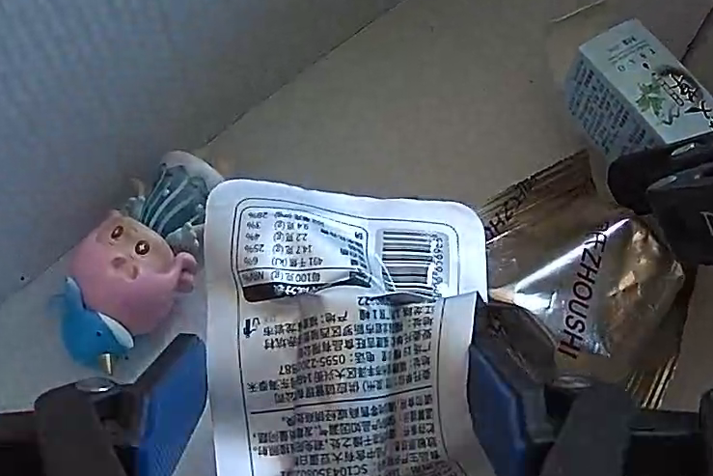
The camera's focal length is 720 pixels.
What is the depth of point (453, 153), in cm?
25.2
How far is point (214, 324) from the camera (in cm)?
15.7
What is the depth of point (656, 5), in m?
0.255
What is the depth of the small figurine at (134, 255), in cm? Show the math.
Actual size ≈ 3.1 cm
Edge pixels: (101, 222), (177, 297)
Size in the image = √((177 − 101)² + (297 − 222)²) = 107 px
Depth = focal length × actual size / size in the image = 720 × 3.1 / 107 = 20.9 cm
